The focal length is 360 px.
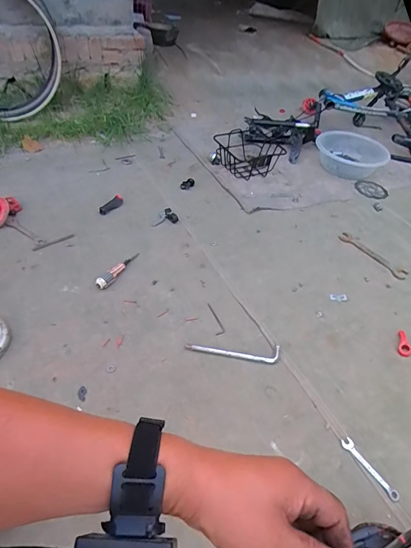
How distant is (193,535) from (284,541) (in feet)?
1.65

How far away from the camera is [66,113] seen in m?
1.81

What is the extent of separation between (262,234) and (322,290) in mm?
292

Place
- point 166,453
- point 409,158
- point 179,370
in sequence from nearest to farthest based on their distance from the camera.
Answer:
point 166,453
point 179,370
point 409,158

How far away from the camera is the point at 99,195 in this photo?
130.8 centimetres

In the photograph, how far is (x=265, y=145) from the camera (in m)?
1.52

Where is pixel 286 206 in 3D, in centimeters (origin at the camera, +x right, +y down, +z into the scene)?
(31.3, -26.1, 140.6)

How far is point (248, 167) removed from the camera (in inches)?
60.09

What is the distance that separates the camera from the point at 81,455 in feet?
0.81

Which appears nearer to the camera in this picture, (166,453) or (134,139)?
(166,453)

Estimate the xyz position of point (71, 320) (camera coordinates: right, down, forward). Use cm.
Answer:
(-35.3, 12.4, 95.4)

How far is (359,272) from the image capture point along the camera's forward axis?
119.9 centimetres

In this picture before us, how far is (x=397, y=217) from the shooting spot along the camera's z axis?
1.42 meters

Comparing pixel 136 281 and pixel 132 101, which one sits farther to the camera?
pixel 132 101

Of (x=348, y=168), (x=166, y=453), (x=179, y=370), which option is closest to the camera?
(x=166, y=453)

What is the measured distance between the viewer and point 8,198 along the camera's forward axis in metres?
1.24

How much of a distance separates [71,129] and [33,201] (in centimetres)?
46.9

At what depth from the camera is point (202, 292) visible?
1.06 metres

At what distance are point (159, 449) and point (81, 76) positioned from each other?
1.95m

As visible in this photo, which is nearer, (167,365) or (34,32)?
(167,365)

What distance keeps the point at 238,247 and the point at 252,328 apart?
0.32 metres

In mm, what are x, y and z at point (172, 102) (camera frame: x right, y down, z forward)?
(-164, -842, 1775)

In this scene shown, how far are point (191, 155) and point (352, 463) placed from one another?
1.26 metres
